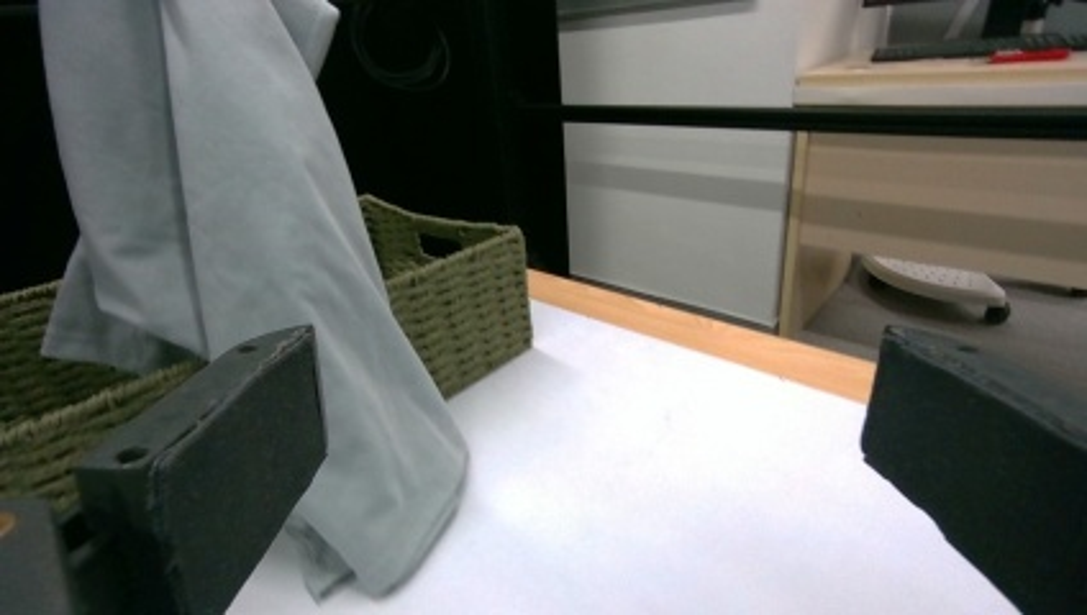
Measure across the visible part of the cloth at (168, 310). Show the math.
True span ≈ 21.0 cm
Edges: (43, 348), (373, 250)
Span in the image = √((373 - 43)² + (348 - 250)²) = 344 px
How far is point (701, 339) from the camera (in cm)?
54.9
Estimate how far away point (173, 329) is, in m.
0.303
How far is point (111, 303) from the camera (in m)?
0.301
